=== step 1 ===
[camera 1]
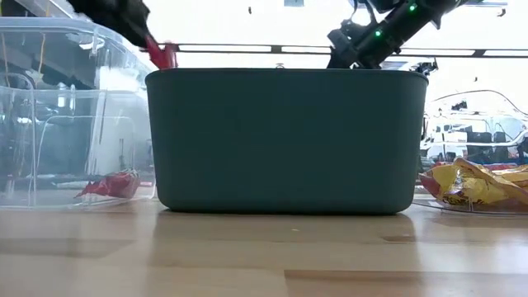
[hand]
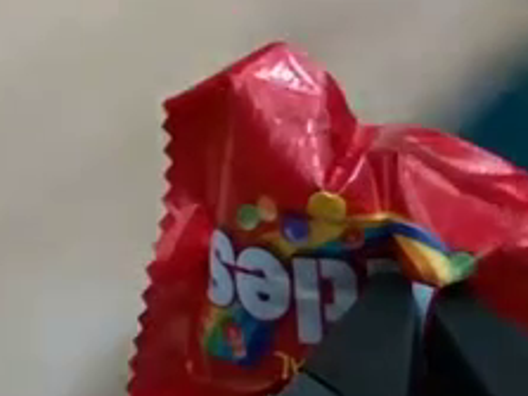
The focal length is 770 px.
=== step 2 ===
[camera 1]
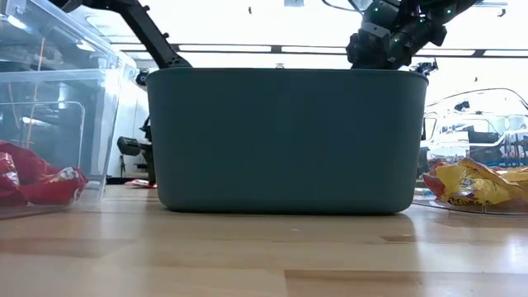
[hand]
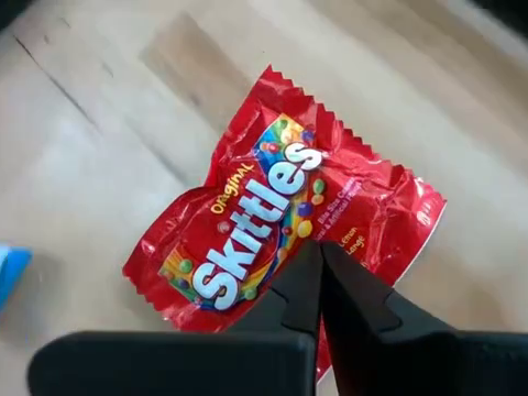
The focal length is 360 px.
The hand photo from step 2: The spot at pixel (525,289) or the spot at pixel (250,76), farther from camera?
The spot at pixel (250,76)

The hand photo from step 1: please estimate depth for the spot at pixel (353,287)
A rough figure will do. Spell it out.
Four inches

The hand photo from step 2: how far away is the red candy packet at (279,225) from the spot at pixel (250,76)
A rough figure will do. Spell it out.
Two inches

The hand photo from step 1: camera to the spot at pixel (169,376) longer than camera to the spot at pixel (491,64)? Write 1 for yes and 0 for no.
0

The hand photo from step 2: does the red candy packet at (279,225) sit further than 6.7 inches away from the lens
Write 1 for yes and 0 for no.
0

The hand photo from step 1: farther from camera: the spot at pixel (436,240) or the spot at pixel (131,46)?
The spot at pixel (131,46)

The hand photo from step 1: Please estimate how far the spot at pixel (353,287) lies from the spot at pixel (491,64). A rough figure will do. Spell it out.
Nineteen inches

